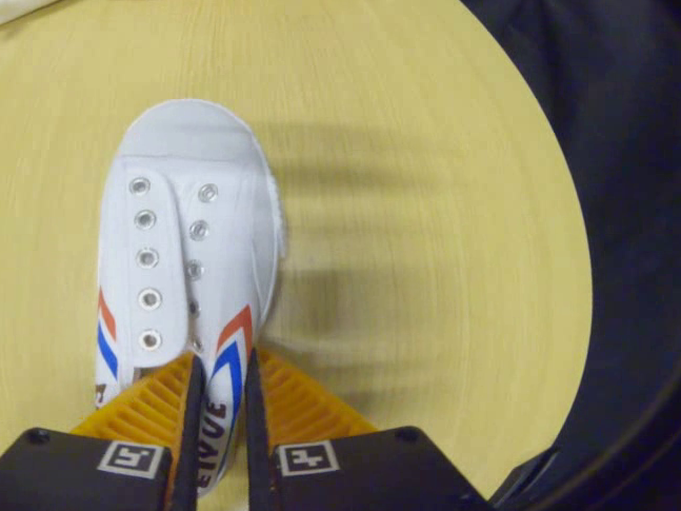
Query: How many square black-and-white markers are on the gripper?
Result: There are two square markers on the gripper.
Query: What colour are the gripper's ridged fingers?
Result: Orange-yellow
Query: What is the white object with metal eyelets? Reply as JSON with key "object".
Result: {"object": "shoe"}
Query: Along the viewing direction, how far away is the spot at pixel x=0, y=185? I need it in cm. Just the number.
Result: 13.4
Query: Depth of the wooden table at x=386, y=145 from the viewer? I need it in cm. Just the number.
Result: 21.3
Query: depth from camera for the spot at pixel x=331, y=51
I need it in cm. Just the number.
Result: 22.1
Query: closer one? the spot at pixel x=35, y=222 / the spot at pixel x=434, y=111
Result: spot at pixel x=35, y=222
